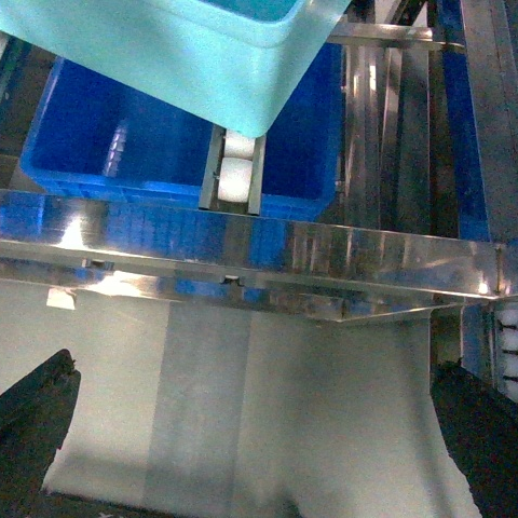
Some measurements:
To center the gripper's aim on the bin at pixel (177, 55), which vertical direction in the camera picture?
Up

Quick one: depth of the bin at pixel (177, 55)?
Roughly 26.4 centimetres

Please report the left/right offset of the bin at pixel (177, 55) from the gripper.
Left: 3.5 centimetres

